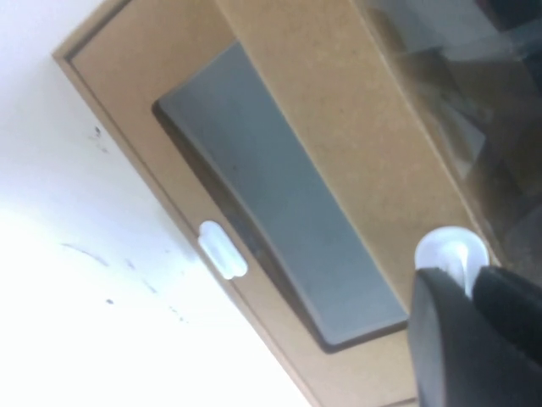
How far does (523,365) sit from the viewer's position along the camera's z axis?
70 millimetres

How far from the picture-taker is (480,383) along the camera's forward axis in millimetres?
64

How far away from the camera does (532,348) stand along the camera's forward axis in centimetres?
8.6

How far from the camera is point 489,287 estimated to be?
4.06 inches

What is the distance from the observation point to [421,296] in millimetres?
113

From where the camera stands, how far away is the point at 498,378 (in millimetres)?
65

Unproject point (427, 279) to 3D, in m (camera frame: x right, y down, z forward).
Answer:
(0.035, 0.015, 0.110)

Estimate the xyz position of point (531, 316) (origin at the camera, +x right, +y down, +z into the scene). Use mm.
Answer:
(46, 18, 88)

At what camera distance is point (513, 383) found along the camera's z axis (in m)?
0.063

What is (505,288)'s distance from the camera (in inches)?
3.94

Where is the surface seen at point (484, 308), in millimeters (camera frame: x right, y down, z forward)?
(43, 19, 100)

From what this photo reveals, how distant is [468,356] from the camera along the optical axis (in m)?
0.073
